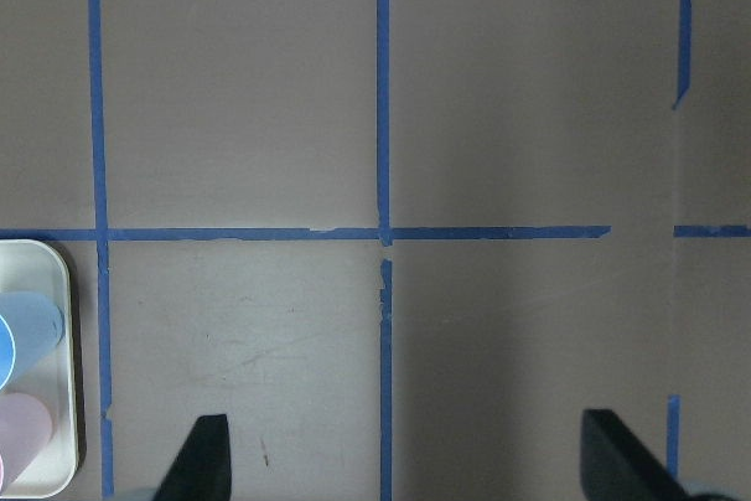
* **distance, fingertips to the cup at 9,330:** 37cm
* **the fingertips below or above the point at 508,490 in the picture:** above
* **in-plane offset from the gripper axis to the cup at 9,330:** left: 27cm, then down: 5cm
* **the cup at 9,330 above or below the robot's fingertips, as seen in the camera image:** above
